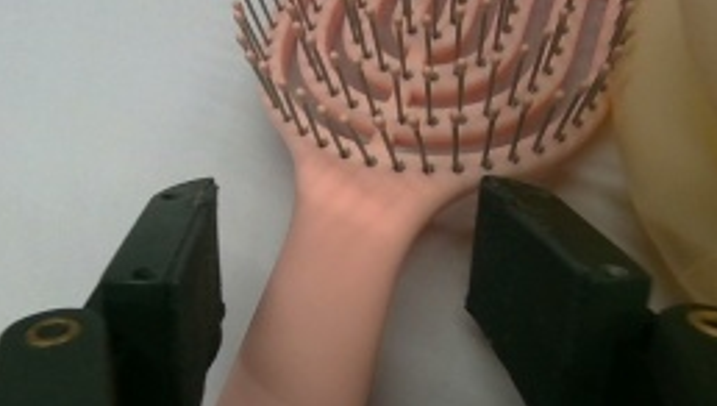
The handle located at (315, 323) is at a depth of 8.8 cm.
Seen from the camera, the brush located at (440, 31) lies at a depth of 10.4 cm.
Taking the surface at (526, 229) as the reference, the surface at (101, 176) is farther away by 5.2 cm.
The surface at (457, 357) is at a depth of 11.3 cm.
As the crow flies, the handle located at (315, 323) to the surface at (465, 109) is 4.3 cm.
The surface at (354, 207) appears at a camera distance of 9.5 cm.
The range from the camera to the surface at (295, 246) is 9.2 cm.
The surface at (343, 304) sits 8.9 cm from the camera.
